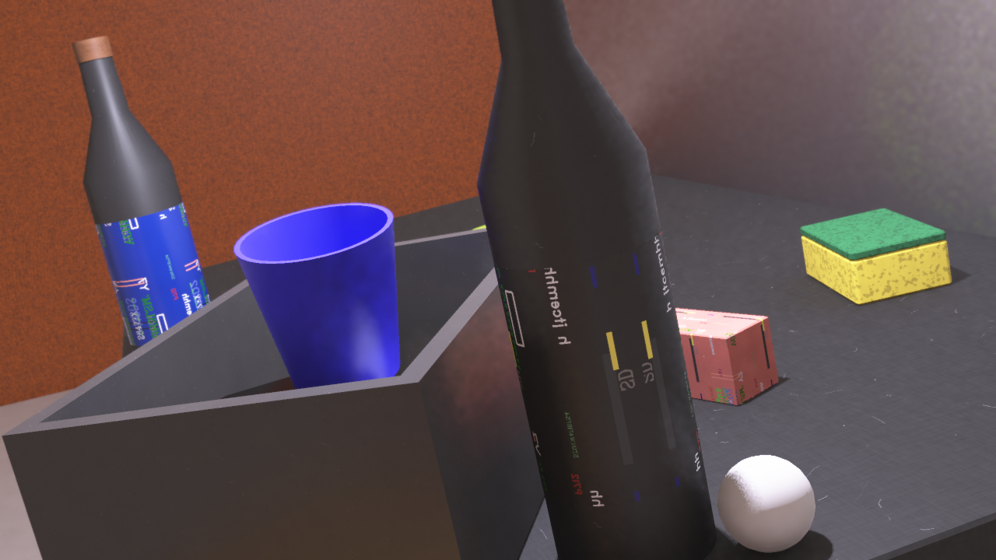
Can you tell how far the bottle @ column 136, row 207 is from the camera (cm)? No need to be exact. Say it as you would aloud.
Ninety-nine centimetres
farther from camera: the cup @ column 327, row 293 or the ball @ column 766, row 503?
The cup
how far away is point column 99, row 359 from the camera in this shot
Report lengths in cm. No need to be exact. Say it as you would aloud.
Three hundred seventy centimetres
